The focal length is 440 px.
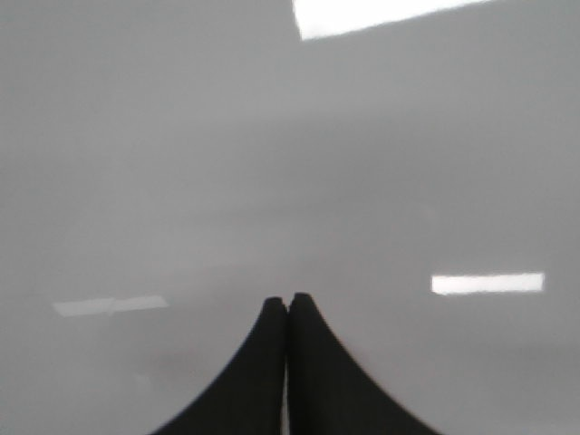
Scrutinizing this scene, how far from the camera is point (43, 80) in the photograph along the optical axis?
195 millimetres

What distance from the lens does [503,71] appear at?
0.173 m

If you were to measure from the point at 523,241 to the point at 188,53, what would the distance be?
6.13 inches

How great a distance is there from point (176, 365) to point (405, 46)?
0.535 feet

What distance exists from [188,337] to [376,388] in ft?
0.436

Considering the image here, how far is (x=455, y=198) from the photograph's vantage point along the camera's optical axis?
181mm

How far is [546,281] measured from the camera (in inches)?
7.05

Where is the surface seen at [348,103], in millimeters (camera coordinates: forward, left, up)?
(179, -22, 42)

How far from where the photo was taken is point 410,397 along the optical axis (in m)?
0.185

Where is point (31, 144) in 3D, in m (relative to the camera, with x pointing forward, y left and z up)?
(0.197, 0.116, 0.028)

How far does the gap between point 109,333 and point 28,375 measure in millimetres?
46

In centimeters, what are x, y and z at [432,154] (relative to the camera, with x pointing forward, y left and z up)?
(18.0, -5.6, 2.2)

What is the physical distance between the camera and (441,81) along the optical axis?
176 mm

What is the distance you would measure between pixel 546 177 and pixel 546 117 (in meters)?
0.023

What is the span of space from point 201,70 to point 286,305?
0.340 ft

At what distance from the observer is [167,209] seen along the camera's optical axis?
0.188 metres

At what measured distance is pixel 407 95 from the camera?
0.582 feet

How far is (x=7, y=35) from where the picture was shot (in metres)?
0.198
